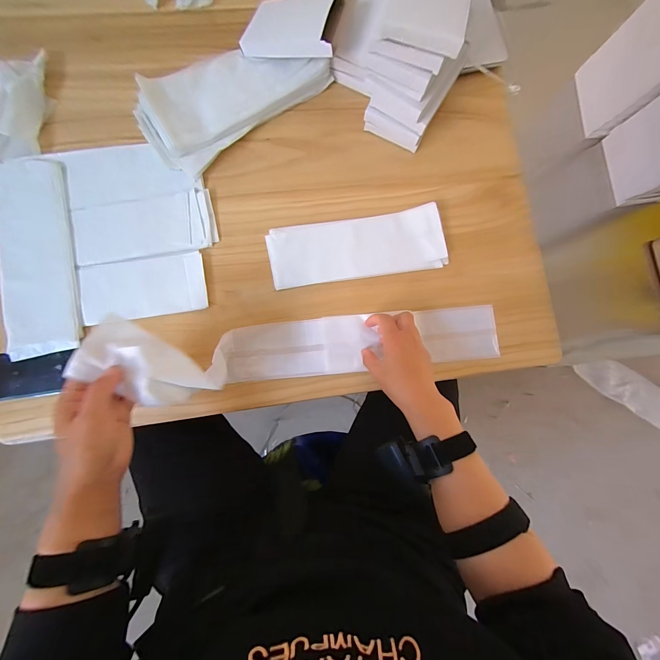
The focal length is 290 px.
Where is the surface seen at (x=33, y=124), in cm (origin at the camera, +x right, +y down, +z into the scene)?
(-42.1, -29.2, 41.6)

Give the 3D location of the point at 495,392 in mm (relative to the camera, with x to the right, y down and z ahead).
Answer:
(529, 201, 940)

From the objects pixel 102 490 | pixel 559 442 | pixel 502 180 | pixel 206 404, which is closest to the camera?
pixel 102 490

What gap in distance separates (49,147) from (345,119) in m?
0.433

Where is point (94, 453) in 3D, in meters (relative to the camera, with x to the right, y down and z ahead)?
(-0.208, 0.110, 0.260)

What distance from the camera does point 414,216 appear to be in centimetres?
42.4

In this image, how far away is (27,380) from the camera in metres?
0.395

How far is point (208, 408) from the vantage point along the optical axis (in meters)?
0.401

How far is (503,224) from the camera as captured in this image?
0.433 meters

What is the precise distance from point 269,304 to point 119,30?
0.456 m

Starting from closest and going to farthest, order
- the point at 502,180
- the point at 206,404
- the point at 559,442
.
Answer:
the point at 206,404
the point at 502,180
the point at 559,442

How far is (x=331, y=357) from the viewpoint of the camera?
404mm

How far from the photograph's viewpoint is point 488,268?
426 millimetres

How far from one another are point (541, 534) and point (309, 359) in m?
0.994

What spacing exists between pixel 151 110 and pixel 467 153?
45.3 centimetres

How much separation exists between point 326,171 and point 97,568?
535 millimetres

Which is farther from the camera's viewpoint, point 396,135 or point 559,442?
point 559,442

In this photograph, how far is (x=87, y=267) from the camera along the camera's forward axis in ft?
1.324

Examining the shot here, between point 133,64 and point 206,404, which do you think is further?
point 133,64

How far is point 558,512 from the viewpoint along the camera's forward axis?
904 millimetres

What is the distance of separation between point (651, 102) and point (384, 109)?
41.7 centimetres

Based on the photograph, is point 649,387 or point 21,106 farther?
point 649,387

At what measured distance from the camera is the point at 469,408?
933 mm
